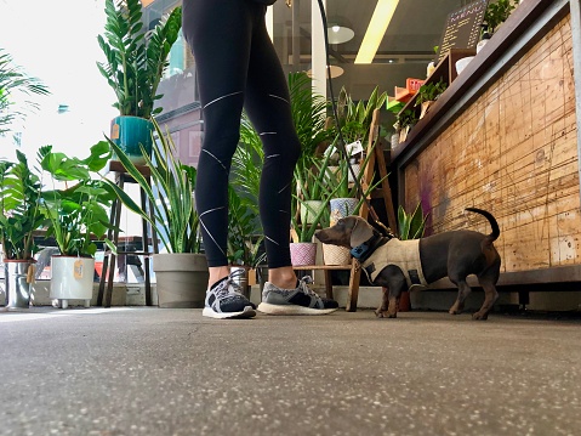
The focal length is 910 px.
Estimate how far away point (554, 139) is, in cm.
271.2
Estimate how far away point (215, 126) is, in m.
2.616
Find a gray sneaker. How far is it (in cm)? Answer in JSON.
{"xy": [295, 300], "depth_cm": 279.9}
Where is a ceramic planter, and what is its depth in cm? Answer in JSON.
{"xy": [181, 279], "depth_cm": 396.0}
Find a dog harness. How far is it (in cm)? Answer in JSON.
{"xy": [398, 259], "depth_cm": 292.1}
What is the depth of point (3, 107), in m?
4.374
